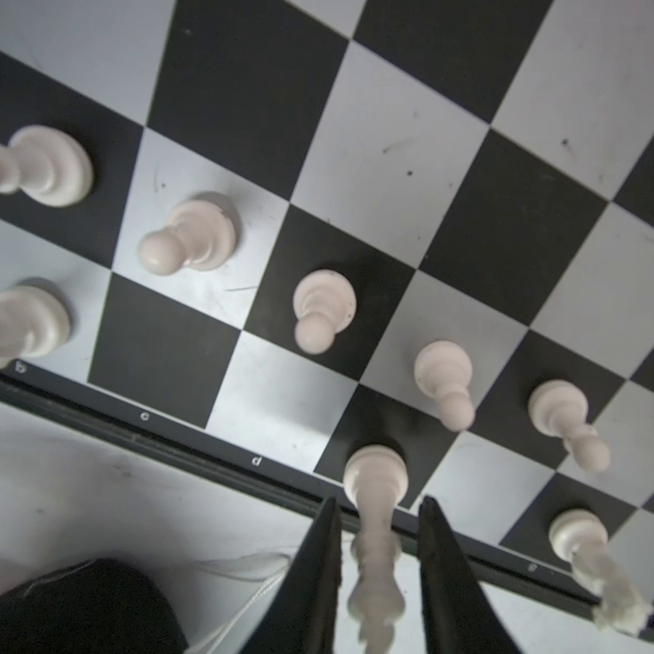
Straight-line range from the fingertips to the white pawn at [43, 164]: 0.108 m.
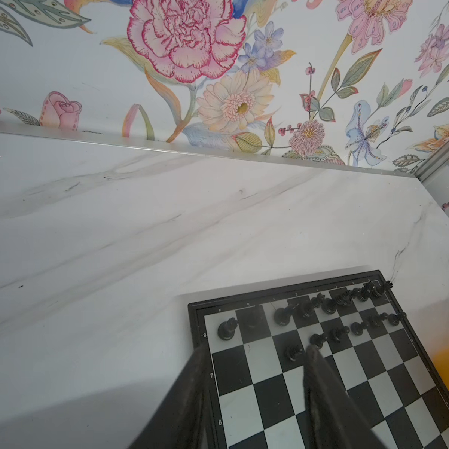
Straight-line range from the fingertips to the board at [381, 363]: 0.304 m.
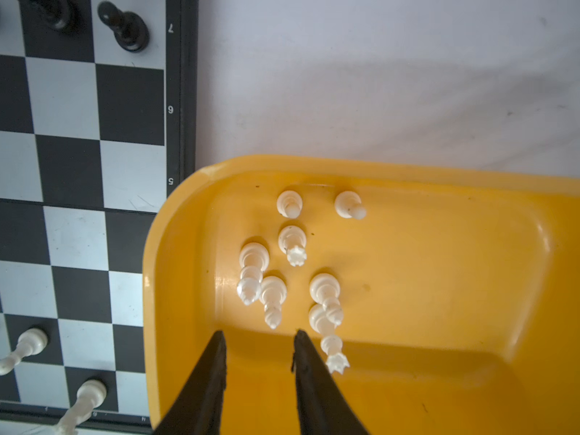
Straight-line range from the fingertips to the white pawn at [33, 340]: 0.157 m.
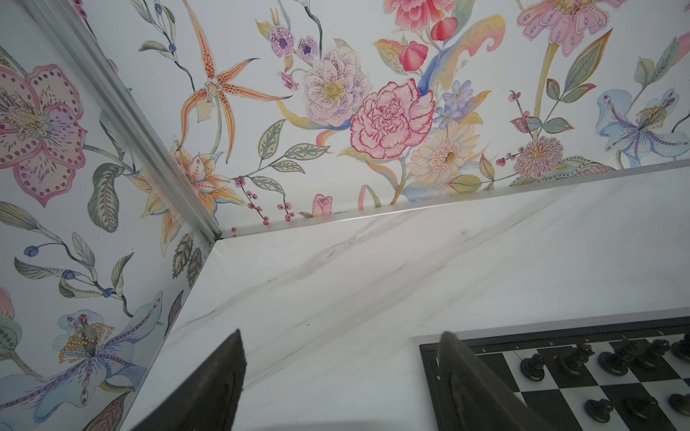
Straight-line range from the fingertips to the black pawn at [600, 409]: 0.281 m.
